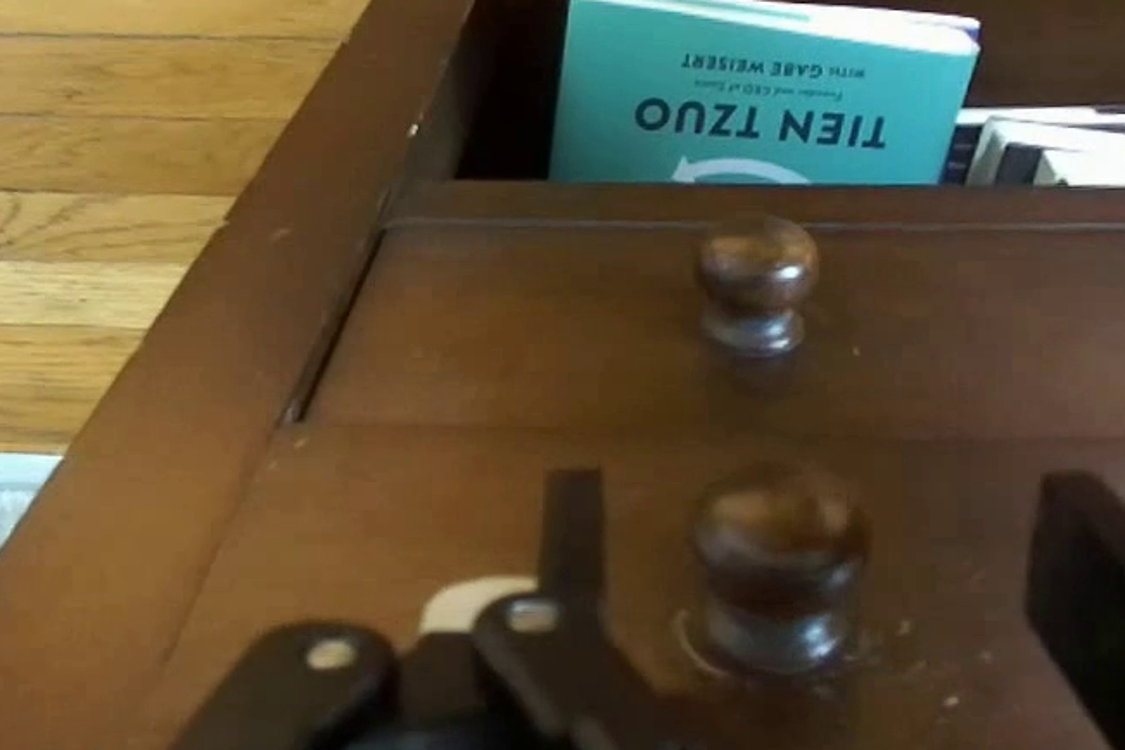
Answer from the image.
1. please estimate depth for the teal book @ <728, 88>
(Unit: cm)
51.3 cm.
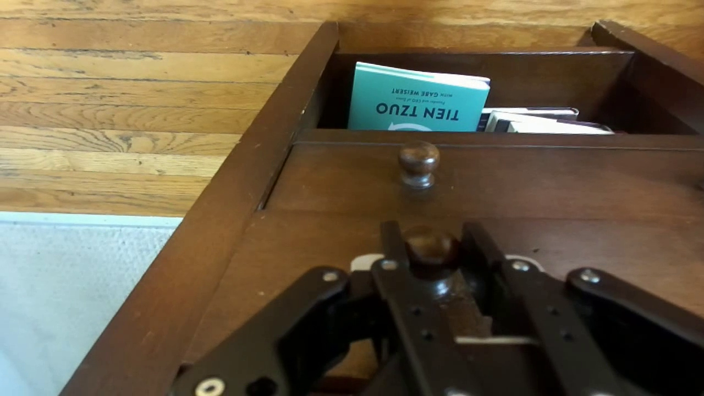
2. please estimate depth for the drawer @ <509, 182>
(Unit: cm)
26.1 cm.
